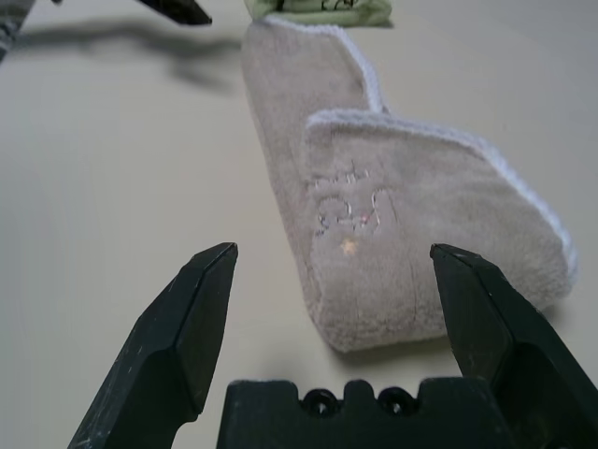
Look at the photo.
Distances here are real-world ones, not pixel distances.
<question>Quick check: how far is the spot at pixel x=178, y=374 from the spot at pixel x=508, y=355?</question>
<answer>The segment joining the spot at pixel x=178, y=374 and the spot at pixel x=508, y=355 has a length of 7.0 cm.</answer>
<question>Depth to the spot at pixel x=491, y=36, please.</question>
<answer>The spot at pixel x=491, y=36 has a depth from the camera of 45.9 cm.</answer>
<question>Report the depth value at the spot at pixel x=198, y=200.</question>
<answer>From where the picture was taken, the spot at pixel x=198, y=200 is about 22.9 cm away.</answer>
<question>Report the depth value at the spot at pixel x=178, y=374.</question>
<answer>The spot at pixel x=178, y=374 lies at roughly 8.0 cm from the camera.</answer>
